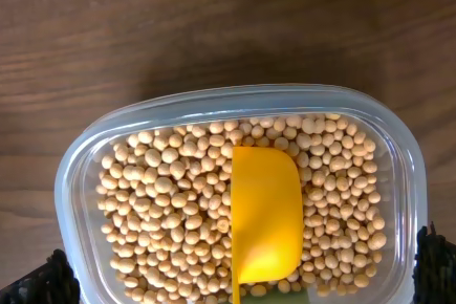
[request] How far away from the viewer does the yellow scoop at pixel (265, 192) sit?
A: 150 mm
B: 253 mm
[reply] A
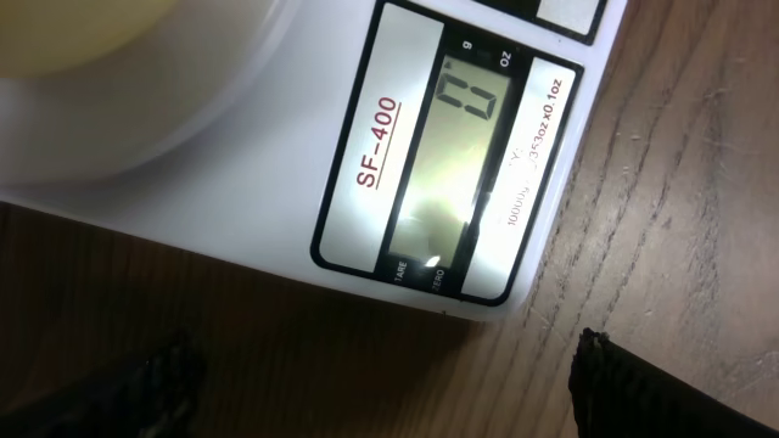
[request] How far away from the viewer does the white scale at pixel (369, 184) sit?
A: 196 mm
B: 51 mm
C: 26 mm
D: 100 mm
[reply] D
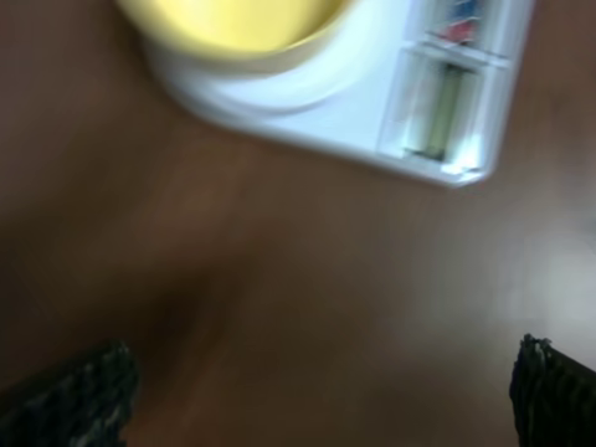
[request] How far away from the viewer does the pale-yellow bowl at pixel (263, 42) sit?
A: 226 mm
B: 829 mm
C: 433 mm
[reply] A
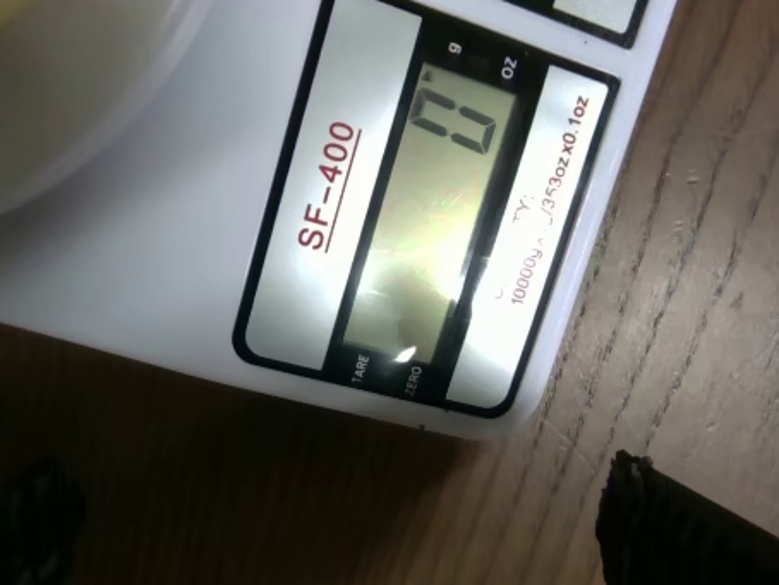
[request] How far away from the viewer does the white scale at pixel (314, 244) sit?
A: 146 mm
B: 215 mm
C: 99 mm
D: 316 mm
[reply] C
